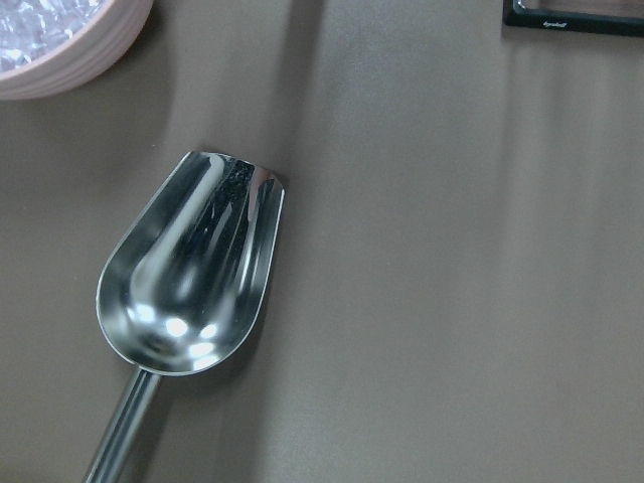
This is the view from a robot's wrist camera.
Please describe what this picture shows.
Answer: A shiny metal scoop lies on a plain grey-brown surface, with part of a pale pink container of clear, glassy pieces at the upper left and part of a black-edged object at the upper right.
Checking: how far is the steel scoop seen at 191,273 from the spot at pixel 347,343?
Answer: 0.114m.
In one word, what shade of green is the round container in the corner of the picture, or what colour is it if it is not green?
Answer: Pink
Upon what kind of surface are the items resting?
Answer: A smooth, plain grey-brown surface
